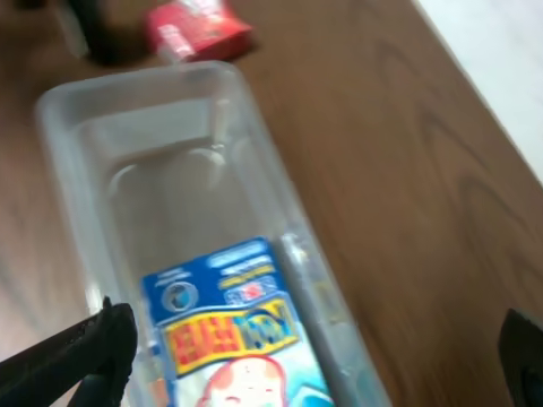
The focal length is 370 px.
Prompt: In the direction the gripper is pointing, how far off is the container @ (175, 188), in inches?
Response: 9.4 inches

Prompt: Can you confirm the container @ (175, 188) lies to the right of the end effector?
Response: No

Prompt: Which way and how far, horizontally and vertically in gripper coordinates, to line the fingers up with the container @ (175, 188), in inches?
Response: 5.2 inches left, 2.2 inches down

